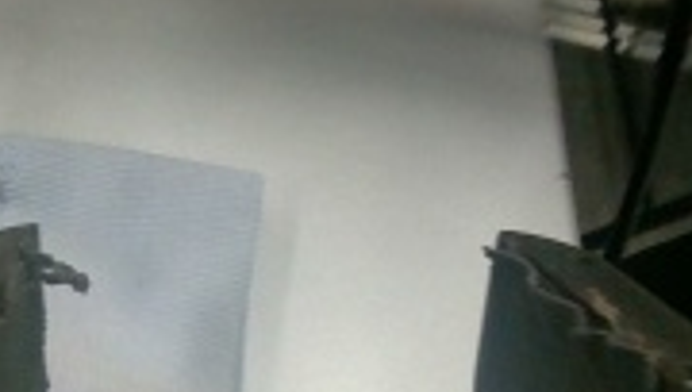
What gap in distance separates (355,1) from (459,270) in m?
0.093

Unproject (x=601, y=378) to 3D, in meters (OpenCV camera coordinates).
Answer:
(0.024, 0.018, 0.085)

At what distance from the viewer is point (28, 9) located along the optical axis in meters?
0.228

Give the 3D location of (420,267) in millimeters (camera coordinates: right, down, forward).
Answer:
(18, 18, 215)

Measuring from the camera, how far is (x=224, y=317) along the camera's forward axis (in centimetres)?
18.9

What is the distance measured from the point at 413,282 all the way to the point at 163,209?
6.4 cm

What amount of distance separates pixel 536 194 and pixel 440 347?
57mm

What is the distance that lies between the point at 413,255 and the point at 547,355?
0.123m

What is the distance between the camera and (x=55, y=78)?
0.713ft

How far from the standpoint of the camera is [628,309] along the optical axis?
0.090 meters

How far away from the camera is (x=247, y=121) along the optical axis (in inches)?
8.92

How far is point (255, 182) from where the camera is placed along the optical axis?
210 millimetres

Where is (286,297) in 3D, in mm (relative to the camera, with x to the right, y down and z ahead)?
(-15, 25, 200)

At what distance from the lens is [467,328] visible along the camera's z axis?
0.685 ft

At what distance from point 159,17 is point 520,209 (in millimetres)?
113

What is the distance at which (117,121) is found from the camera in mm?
215

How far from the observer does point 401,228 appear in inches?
8.67

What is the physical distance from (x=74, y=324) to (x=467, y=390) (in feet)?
0.301
